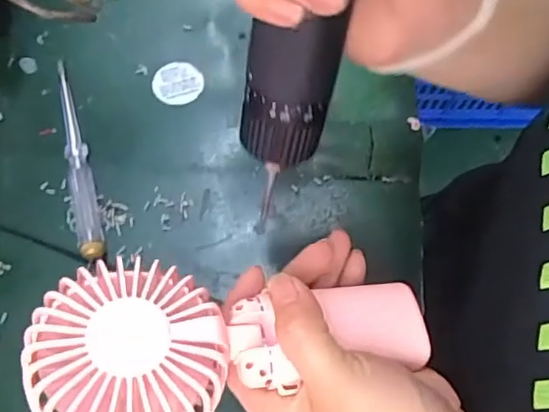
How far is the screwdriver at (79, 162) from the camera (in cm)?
36.9
